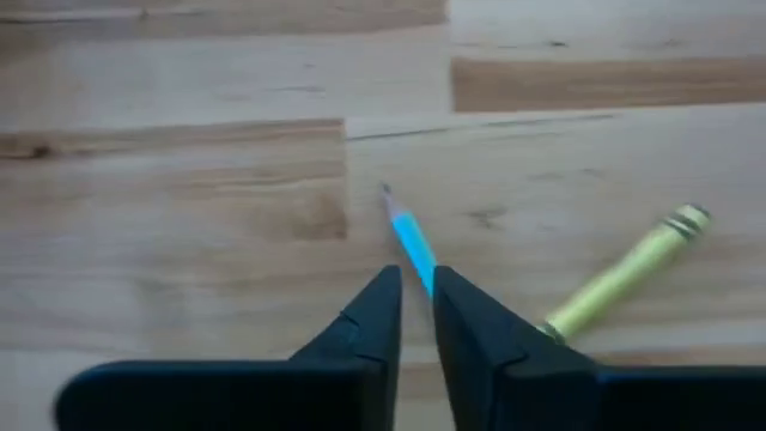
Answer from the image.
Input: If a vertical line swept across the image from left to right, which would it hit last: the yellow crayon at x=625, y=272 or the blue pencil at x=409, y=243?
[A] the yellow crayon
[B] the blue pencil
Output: A
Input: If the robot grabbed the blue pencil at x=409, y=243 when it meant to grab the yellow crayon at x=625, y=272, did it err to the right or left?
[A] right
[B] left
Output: B
